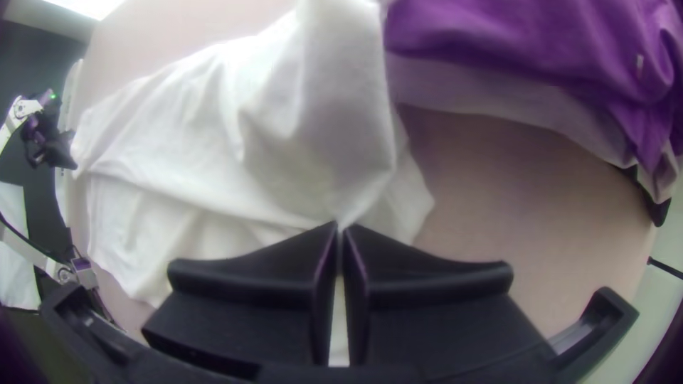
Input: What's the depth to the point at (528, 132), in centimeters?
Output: 12.3 cm
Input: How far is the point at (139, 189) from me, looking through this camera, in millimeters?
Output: 208 mm
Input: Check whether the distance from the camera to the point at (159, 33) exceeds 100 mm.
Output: yes
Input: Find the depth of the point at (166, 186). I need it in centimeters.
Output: 16.3 cm
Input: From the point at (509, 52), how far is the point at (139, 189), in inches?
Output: 13.0 in
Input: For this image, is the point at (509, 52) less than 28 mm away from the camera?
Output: no
